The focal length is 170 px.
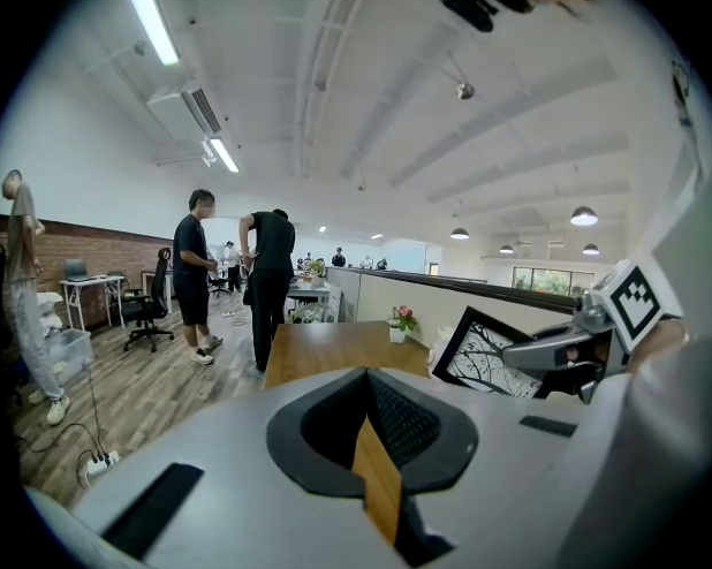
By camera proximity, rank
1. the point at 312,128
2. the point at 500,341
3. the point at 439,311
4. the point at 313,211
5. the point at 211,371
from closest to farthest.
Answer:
the point at 500,341 → the point at 439,311 → the point at 211,371 → the point at 312,128 → the point at 313,211

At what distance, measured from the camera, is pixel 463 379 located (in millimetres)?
197

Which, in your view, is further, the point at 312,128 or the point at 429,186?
the point at 429,186

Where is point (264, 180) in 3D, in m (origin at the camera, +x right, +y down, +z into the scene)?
(-2.433, -2.756, 3.901)

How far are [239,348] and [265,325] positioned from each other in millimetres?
903

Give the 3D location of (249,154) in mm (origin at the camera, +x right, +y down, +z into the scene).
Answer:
(-2351, -2838, 2946)

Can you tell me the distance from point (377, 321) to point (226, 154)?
3509mm

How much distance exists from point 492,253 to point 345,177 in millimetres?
5230

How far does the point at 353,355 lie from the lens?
581mm

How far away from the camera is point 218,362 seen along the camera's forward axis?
145.0 centimetres

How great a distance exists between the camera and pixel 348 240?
5.50m

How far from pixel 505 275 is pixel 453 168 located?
12.595 ft

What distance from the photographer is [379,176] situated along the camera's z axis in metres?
4.09

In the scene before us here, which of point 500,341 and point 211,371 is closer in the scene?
point 500,341

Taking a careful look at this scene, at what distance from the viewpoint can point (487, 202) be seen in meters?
3.95

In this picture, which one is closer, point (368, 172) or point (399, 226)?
point (368, 172)

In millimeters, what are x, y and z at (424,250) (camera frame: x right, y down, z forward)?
(2116, -1056, 5090)

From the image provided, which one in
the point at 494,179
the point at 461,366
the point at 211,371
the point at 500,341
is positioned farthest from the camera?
the point at 494,179

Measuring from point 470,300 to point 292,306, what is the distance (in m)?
3.60

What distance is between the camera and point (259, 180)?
385.5cm

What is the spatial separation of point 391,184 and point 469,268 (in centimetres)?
351.7

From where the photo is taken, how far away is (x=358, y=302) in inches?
58.22

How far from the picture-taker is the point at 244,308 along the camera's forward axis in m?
3.39
